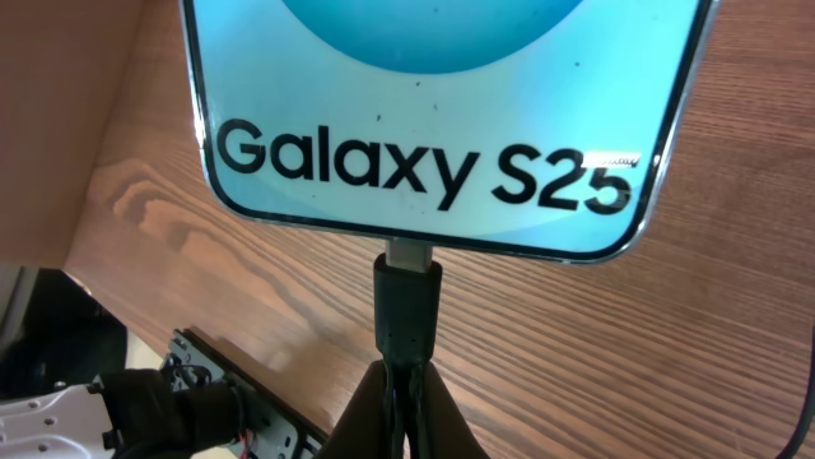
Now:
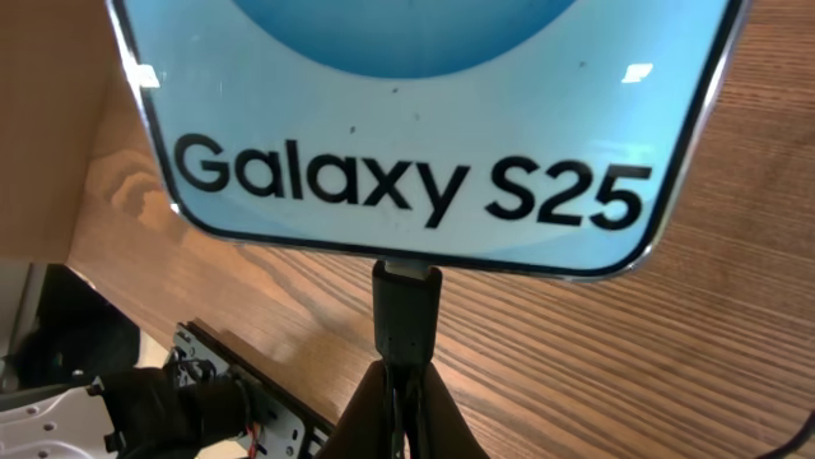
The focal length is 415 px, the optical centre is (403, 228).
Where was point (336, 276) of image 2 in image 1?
[335, 286]
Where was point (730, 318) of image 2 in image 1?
[709, 332]
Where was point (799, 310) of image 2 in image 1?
[771, 325]
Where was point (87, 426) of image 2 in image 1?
[85, 423]
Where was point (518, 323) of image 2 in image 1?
[510, 334]
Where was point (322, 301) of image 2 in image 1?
[320, 310]
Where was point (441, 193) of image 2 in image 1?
[453, 177]
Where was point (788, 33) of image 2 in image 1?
[758, 72]
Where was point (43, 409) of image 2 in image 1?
[45, 404]
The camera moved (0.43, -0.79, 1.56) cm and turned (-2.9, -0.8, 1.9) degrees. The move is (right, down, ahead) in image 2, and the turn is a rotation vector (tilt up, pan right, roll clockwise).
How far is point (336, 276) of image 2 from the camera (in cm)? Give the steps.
Match in image 1: (335, 286)
Lens distortion: small
Corrected for the turn = (335, 286) rotated by (2.9, 0.8, -1.9) degrees = (343, 267)
Parallax in y = 267 - 276 = -9 px, too small to triangulate
Depth by eye ≈ 41.7 cm
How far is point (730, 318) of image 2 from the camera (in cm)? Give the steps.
Match in image 1: (709, 332)
Lens distortion: small
Corrected for the turn = (709, 332) rotated by (2.9, 0.8, -1.9) degrees = (718, 301)
Parallax in y = 301 - 318 = -17 px
Pixels from centre = 301 - 228 = 73 px
Depth = (focal length · move down - pixels from centre · move ahead) / parallax = (415 · (-0.79) - 73 · 1.56) / (-17) = (-327.85 - 113.88) / (-17) = -441.73 / (-17) = 26.0 cm
